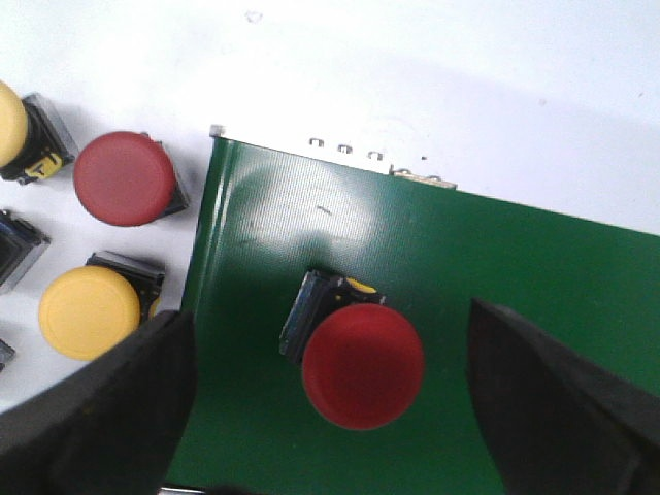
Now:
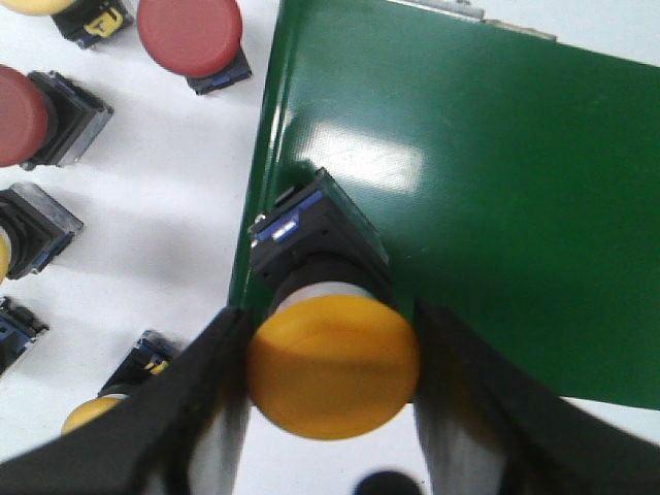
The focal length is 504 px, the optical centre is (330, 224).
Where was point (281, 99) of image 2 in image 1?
[209, 242]
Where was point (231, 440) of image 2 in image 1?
on the gripper
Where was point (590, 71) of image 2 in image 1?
[486, 213]
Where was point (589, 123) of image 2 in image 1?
[489, 257]
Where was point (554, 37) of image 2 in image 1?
[455, 186]
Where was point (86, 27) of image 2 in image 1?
[26, 170]
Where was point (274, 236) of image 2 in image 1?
hidden
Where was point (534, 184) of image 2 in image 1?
[445, 312]
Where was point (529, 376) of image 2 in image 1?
on the gripper
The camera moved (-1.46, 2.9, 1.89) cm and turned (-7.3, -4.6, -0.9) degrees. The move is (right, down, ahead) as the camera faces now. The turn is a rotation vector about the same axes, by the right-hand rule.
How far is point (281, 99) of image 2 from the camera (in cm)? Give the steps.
Same point in image 1: (209, 242)
Lens distortion: small
Without the rotation = (209, 242) rotated by (7.3, 4.6, 0.9) degrees = (251, 176)
Parallax in y = 176 - 99 = 77 px
Pixels from centre = 176 - 224 = -48 px
Depth = (focal length × move down - pixels from centre × move ahead) / parallax = (504 × 2.9 - (-48) × 1.89) / 77 = (1461.6 - (-90.72)) / 77 = 1552.32 / 77 = 20.2 cm
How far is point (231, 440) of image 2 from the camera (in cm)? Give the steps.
Same point in image 1: it moves with the camera, so can't triangulate
Depth ≈ 10.4 cm
